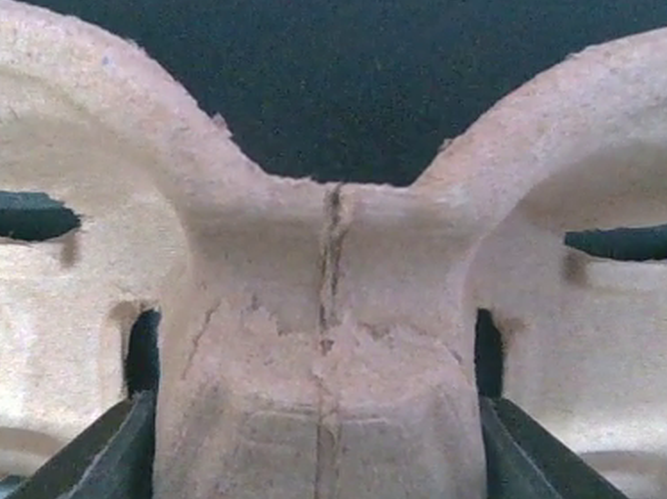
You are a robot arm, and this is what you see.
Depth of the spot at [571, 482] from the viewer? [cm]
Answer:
About 7.1 centimetres.
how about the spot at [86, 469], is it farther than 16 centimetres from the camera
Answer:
No.
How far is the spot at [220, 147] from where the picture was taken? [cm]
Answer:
The camera is 7.4 centimetres from the spot at [220, 147].
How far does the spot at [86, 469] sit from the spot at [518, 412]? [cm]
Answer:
Straight line: 5.0 centimetres.
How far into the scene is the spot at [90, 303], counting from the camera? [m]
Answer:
I'd say 0.121 metres.
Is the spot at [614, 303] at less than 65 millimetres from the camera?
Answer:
No.
